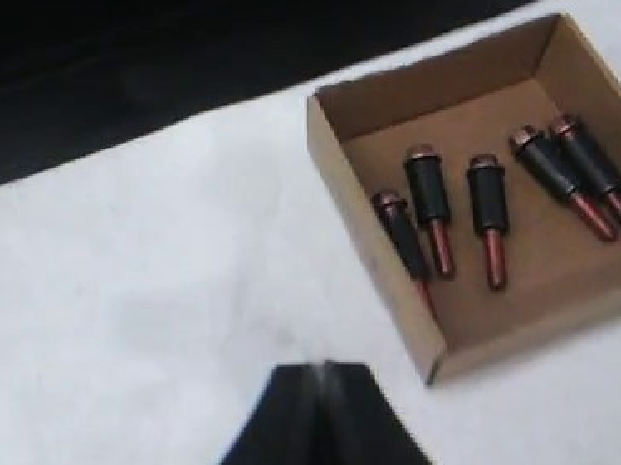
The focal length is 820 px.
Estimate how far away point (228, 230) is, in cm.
43.3
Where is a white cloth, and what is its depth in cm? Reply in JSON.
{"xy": [22, 366], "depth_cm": 39.7}
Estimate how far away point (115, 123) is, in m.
0.471
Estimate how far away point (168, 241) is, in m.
0.430
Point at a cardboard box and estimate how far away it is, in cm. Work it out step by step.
Location: (462, 100)
Opposite edges: (467, 47), (572, 329)
Span in the image = sqrt((572 - 467)^2 + (329 - 47)^2) = 301 px
Actual span: about 15.4 cm
Distance from the camera = focal length * actual span / span in the image = 820 * 15.4 / 301 = 42.0 cm
